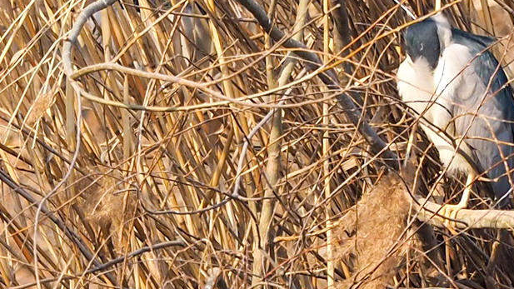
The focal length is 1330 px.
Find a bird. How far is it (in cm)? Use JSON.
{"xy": [462, 105], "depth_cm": 290.7}
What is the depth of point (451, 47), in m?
2.817
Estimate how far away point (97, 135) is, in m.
2.706
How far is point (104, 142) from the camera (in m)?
2.685
